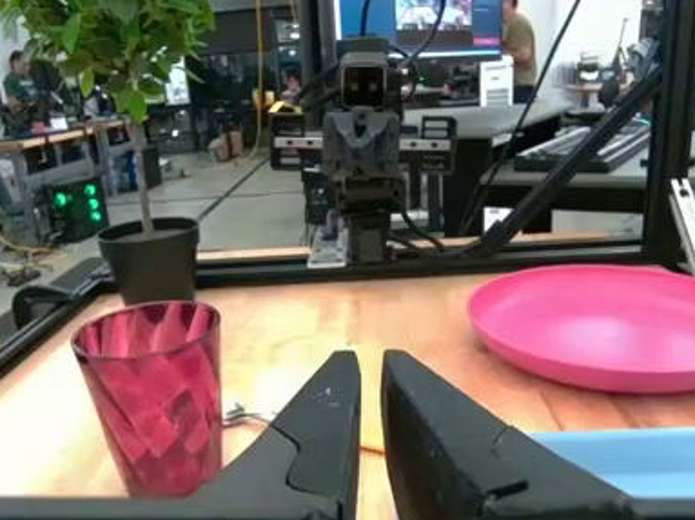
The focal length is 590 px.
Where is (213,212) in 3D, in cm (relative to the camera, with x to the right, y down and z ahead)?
(-116.2, -40.4, 503.4)

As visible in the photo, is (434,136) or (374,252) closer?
(434,136)

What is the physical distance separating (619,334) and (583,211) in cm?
45.9

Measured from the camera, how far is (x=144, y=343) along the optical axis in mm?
384

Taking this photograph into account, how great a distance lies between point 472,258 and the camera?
30.15 inches

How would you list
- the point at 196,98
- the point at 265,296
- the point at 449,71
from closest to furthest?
the point at 265,296 < the point at 449,71 < the point at 196,98

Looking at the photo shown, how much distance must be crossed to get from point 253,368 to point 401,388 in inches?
18.61

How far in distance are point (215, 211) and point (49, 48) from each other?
452.4cm

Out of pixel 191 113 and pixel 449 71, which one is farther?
pixel 191 113

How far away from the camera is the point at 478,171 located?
1066mm

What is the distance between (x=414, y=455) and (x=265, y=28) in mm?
6466

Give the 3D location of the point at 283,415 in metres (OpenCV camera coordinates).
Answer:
(-0.009, 0.021, 0.077)

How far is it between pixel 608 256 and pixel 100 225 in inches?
195.61

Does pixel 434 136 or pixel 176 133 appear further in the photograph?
pixel 176 133

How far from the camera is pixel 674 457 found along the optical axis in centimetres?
37.1

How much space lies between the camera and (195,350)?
0.333m

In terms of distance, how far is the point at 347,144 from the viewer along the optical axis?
559 millimetres

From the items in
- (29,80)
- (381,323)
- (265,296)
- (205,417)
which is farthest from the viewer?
(29,80)

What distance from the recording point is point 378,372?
522mm

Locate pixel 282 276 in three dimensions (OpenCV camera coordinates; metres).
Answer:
(-0.086, 0.022, 0.767)

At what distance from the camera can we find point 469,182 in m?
1.077

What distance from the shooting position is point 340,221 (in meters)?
0.850

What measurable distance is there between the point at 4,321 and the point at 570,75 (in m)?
4.767
